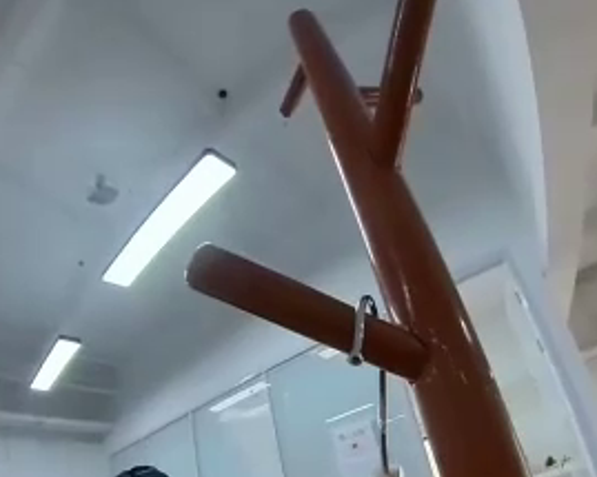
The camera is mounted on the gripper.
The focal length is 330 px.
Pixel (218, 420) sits 9 ft from the camera.
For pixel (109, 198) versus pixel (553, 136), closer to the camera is pixel (553, 136).
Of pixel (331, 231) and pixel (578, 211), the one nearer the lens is pixel (578, 211).
